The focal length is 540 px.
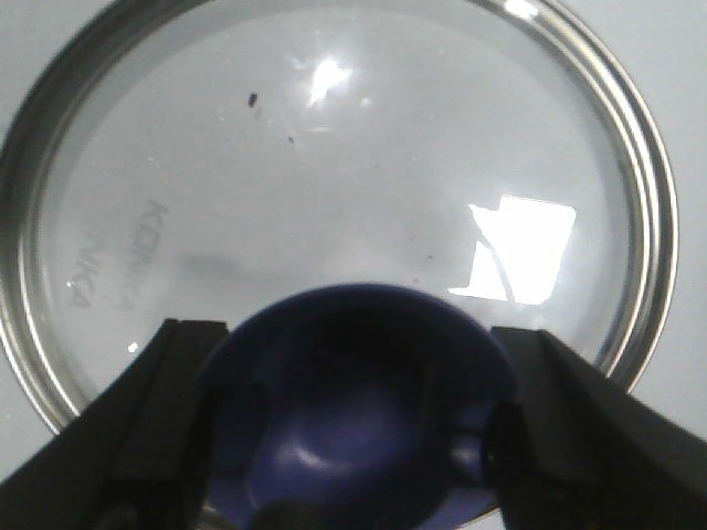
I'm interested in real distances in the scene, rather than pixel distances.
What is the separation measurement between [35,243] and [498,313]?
0.128 meters

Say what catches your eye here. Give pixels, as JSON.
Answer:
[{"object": "glass lid", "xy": [331, 167]}]

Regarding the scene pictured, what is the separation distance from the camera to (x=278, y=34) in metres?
0.128

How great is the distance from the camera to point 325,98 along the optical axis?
13.4cm

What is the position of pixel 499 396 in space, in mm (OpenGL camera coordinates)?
(25, -27, -94)

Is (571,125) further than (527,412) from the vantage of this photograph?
Yes

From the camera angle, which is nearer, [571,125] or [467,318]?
[467,318]

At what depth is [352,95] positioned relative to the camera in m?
0.134

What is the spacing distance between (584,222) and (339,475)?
96 millimetres

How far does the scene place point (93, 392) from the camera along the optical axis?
15.9 centimetres

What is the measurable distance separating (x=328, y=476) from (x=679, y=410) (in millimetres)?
131

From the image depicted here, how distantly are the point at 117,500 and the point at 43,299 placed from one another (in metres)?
0.091

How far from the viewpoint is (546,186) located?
14.6cm

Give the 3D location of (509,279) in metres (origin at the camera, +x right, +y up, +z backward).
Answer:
(0.044, -0.011, -0.155)

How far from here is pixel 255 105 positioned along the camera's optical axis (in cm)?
13.4

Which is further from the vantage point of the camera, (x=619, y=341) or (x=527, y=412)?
(x=619, y=341)

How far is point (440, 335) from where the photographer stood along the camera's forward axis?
95mm

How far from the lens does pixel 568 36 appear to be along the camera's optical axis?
13.0 centimetres
